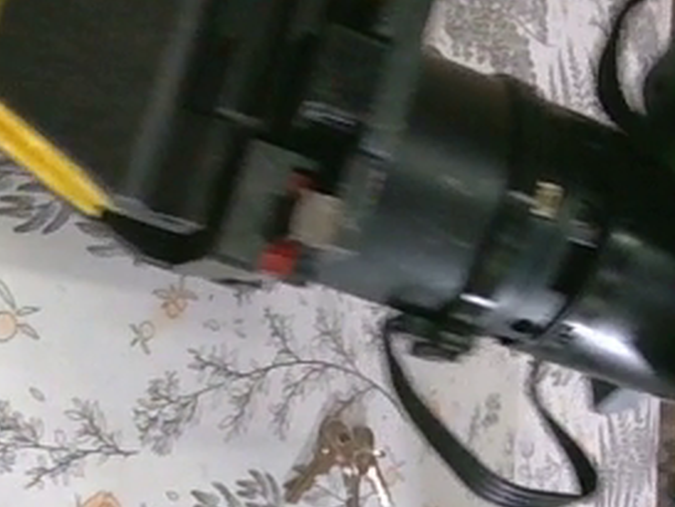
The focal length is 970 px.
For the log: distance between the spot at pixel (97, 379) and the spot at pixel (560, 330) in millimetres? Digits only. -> 134
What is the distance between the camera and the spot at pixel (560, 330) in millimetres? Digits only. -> 203
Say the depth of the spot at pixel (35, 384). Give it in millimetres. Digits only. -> 253
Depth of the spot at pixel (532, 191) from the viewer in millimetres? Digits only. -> 191
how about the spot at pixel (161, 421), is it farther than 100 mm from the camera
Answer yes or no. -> Yes
